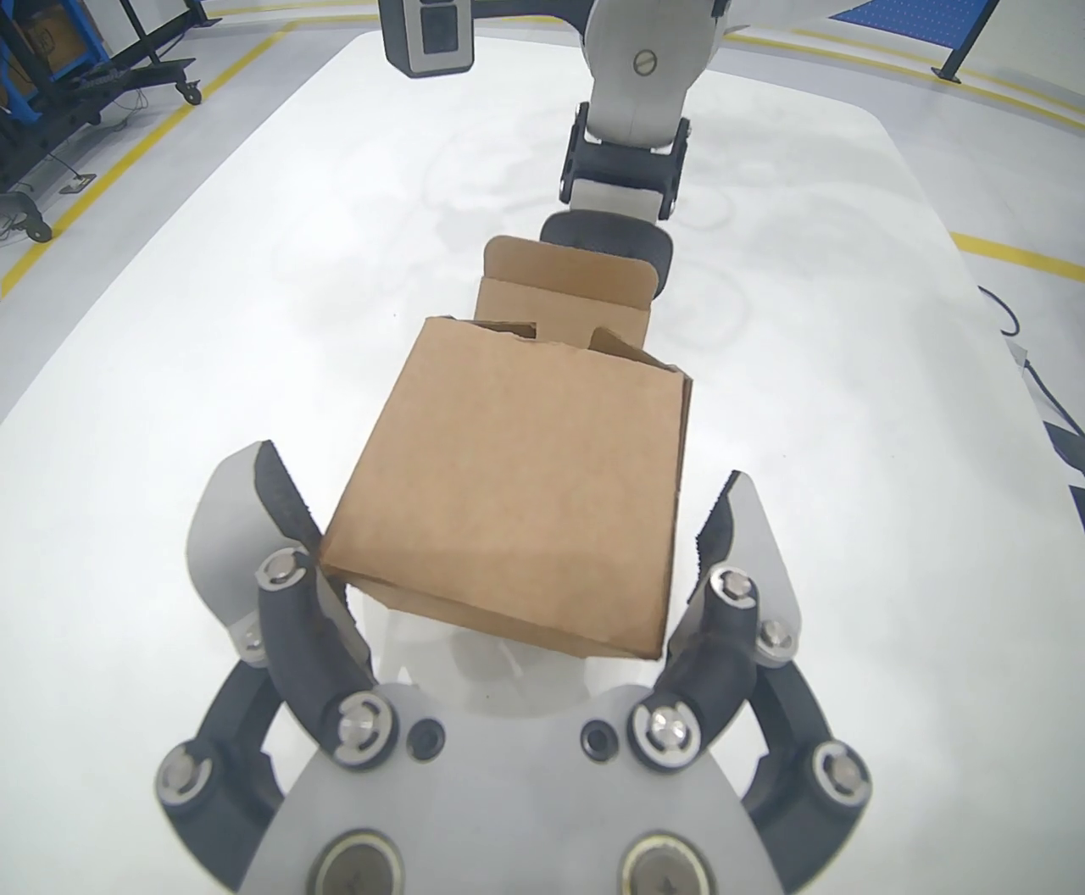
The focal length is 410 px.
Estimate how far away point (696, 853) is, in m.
0.046
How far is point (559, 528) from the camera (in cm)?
9.5
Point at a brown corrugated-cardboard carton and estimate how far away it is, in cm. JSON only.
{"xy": [510, 498], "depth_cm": 9.8}
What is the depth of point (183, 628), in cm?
15.5
